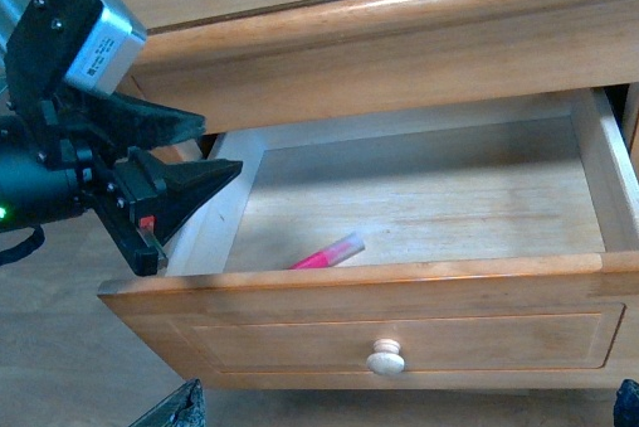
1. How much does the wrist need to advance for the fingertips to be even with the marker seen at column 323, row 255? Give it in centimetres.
32.0 centimetres
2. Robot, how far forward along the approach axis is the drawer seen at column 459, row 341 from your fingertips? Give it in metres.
0.185 metres
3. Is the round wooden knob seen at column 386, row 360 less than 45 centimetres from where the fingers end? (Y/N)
Y
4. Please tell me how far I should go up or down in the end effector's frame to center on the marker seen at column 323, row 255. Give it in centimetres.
down by 13.4 centimetres
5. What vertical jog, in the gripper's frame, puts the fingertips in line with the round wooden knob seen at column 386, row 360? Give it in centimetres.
down by 13.6 centimetres
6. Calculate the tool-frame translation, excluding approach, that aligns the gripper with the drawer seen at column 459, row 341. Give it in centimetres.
right by 5.6 centimetres, down by 12.7 centimetres
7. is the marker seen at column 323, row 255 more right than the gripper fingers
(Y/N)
N
